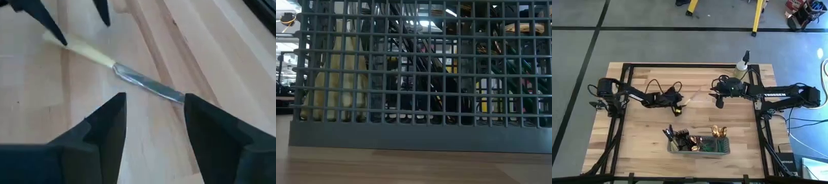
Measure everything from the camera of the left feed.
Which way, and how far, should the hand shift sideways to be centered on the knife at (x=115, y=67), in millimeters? 38 millimeters left
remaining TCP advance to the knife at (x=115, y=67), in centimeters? 15.3 centimeters
